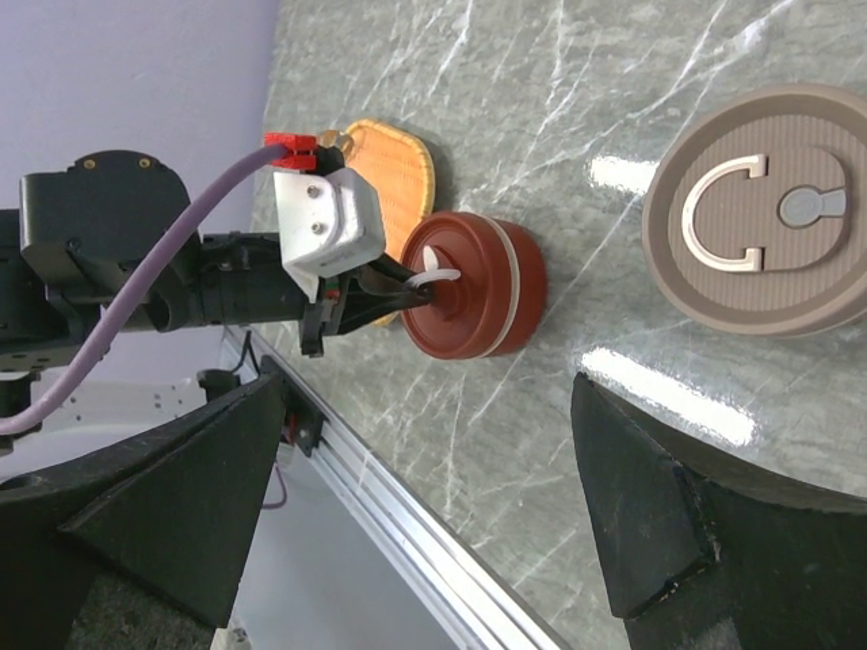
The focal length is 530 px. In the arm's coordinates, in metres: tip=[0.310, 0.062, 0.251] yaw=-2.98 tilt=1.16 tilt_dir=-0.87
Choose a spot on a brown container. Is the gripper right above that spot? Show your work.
Brown container: pixel (482, 314)
Going straight down, the gripper lands at: (758, 362)
Offset right in the picture ≈ -0.156 m
Offset up in the picture ≈ 0.031 m
Picture right, in the arm's axes = (cos(yaw), sin(yaw)) = (cos(-2.98), sin(-2.98)) = (-0.987, -0.161)
Picture up, in the arm's axes = (-sin(yaw), cos(yaw)) = (0.161, -0.987)
Move = offset right × picture right + offset up × picture up = -0.156 × (-0.987, -0.161) + 0.031 × (0.161, -0.987) = (0.159, -0.005) m
New position = tip + move = (0.310, 0.062) + (0.159, -0.005) = (0.469, 0.057) m
Length of the move = √(0.159² + (-0.005)²) = 0.159 m
Lined up (within 0.02 m)? 0.159 ≥ 0.02, so no
